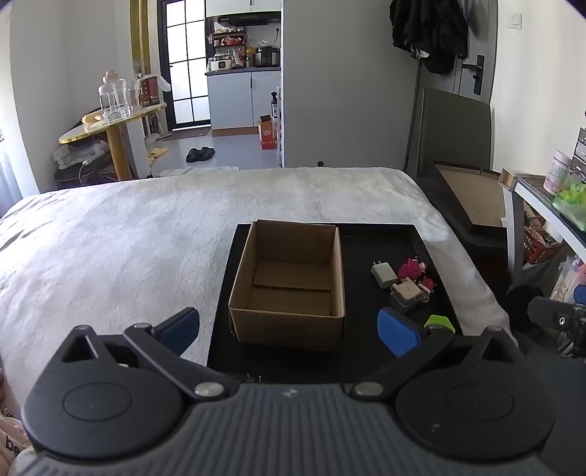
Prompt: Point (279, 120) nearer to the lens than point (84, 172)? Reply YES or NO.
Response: NO

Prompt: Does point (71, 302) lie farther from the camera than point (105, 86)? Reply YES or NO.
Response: NO

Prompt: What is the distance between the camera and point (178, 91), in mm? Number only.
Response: 2682

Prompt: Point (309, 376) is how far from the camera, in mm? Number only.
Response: 342

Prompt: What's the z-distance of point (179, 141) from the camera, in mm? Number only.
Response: 2627

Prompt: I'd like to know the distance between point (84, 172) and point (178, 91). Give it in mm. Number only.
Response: 2075

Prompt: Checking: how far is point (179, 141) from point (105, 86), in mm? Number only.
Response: 2080

